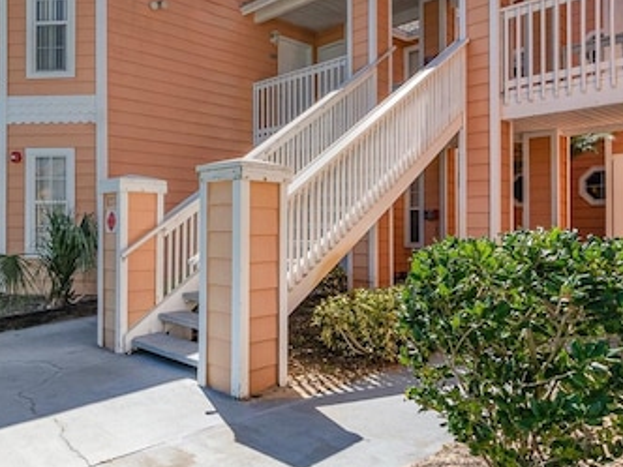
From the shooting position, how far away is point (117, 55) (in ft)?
28.4

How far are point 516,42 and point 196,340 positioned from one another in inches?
198

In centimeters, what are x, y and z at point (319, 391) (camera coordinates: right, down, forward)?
(5, 127, 466)

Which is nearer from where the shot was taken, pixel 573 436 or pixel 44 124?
pixel 573 436

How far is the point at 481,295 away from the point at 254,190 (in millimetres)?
2329

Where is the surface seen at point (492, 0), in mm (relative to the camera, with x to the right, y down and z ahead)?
(2114, -2773, 6844)

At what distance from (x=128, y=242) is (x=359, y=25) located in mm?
4896

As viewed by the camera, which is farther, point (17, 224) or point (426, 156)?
point (17, 224)

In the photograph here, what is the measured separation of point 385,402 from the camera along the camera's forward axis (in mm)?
4467

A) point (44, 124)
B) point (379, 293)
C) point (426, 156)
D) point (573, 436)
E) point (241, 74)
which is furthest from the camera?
point (241, 74)

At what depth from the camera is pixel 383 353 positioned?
5.36 meters

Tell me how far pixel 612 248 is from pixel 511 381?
27.0 inches

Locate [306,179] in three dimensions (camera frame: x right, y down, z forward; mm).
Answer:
(-61, -498, 5087)

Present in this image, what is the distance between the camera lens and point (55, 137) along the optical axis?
8.58 m

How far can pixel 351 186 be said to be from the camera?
5707 mm

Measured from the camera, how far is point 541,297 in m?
2.43

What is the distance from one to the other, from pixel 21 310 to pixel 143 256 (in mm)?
2479

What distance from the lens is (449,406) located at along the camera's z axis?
267 cm

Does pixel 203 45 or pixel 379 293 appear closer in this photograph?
pixel 379 293

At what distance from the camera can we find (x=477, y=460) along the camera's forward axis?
3337mm

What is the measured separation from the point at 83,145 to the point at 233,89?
9.97 feet

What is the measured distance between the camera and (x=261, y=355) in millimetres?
4571

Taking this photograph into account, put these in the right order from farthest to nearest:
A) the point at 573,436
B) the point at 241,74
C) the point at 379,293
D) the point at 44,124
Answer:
the point at 241,74, the point at 44,124, the point at 379,293, the point at 573,436
